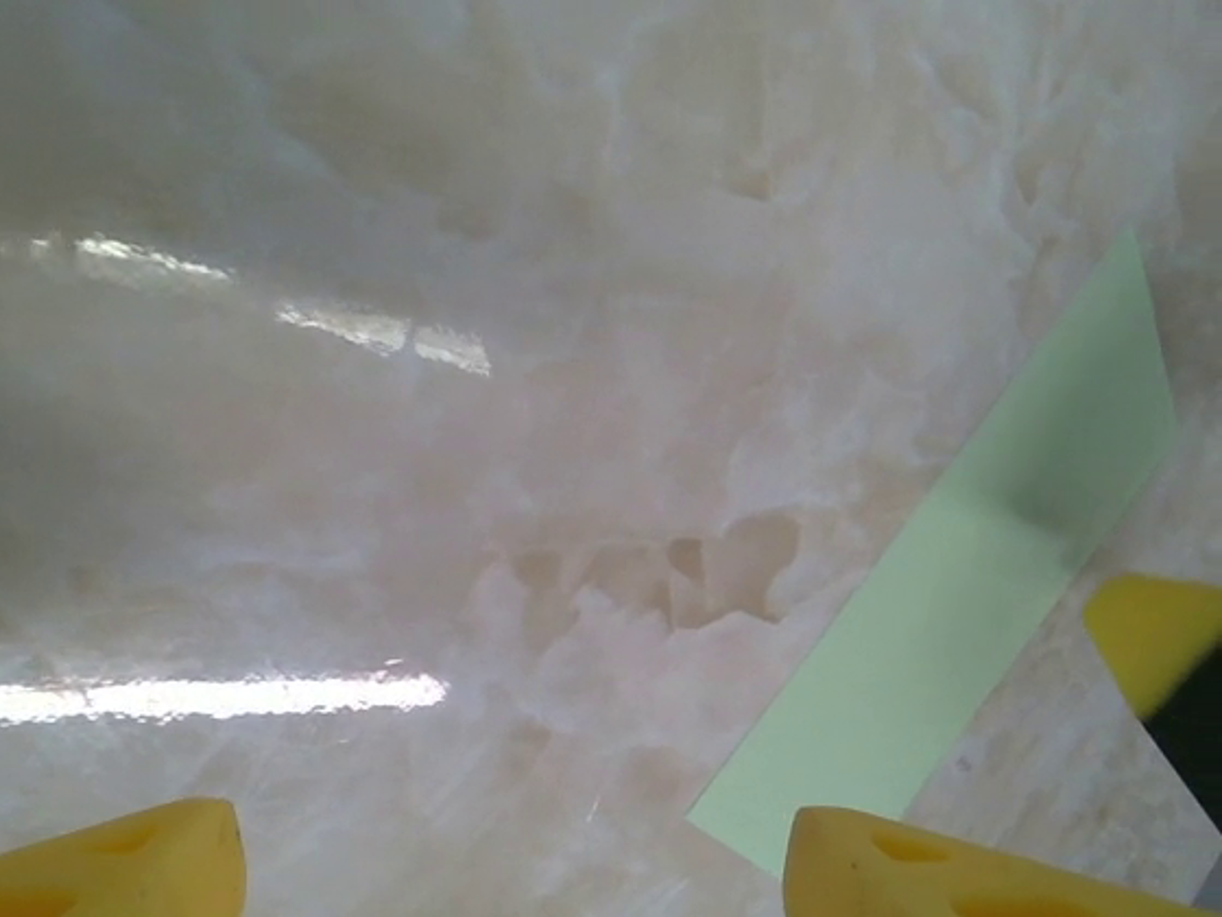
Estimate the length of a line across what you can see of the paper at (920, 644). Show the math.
Actual size ≈ 19.2 cm
Endpoints: (757, 863), (1155, 332)
Apparent size = sqrt((1155 - 757)^2 + (863 - 332)^2) = 664 px
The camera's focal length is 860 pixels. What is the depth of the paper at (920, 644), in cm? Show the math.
Depth = focal length * actual size / apparent size = 860 * 19.2 / 664 = 24.9 cm
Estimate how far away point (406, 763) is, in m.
0.155
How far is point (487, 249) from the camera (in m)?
0.127
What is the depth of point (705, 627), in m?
0.186
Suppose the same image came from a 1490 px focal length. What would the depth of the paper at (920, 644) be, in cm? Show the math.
Depth = focal length * actual size / apparent size = 1490 * 19.2 / 664 = 43.1 cm
